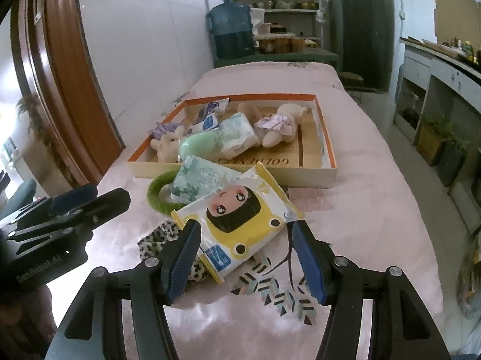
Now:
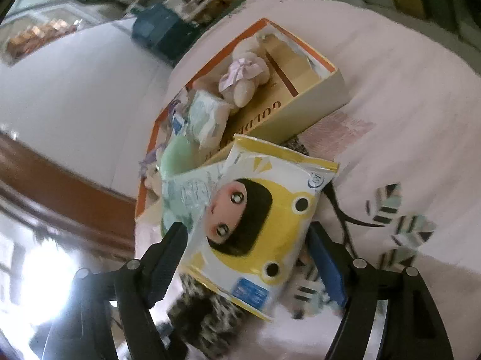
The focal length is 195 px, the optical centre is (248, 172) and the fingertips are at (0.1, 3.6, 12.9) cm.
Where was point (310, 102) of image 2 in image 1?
[307, 175]
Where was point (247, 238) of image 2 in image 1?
[234, 223]
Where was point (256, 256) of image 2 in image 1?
[234, 236]
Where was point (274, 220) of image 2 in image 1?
[255, 222]
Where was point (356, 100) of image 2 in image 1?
[334, 189]
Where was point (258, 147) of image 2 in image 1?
[267, 178]
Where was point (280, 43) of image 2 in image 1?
[312, 121]
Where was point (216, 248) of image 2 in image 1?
[210, 219]
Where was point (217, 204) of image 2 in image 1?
[226, 193]
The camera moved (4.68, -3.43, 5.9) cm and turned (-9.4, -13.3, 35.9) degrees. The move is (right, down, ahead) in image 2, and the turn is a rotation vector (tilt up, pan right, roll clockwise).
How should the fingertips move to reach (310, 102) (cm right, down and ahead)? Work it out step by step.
In image 1: (307, 175)
Lens distortion: small
With the camera's turn undone = (307, 175) rotated by (9.4, 13.3, -35.9) degrees = (339, 88)
Parallax in x = 339 - 310 = 29 px
Pixels from centre = 339 - 248 = 91 px
Depth = (focal length * move right - pixels from centre * move ahead) / parallax = (195 * 4.68 - 91 * 5.9) / 29 = (912.6 - 536.9) / 29 = 375.7 / 29 = 13.0 cm
Right of the camera ≈ 4.5 cm
Down from the camera ≈ -5.1 cm
Offset = (right, down, depth) - fingertips = (4.5, -5.1, 13.0) - (0.1, 3.6, 12.9) = (4.4, -8.7, 0.1) cm
Would the fingertips close on that exact spot? no
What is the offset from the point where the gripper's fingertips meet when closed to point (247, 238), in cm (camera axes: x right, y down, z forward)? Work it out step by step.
In image 1: (234, 223)
Lens distortion: small
With the camera's turn undone = (234, 223) rotated by (9.4, 13.3, -35.9) degrees = (300, 177)
Parallax in y = 177 - 238 = -61 px
Pixels from centre = 177 - 172 = 5 px
Depth = (focal length * move down - pixels from centre * move ahead) / parallax = (195 * (-3.43) - 5 * 5.9) / (-61) = (-668.85 - 29.5) / (-61) = -698.35 / (-61) = 11.4 cm
Right of the camera ≈ 0.0 cm
Down from the camera ≈ 4.0 cm
Offset = (right, down, depth) - fingertips = (0.0, 4.0, 11.4) - (0.1, 3.6, 12.9) = (-0.1, 0.4, -1.5) cm
Would the fingertips close on that exact spot? yes
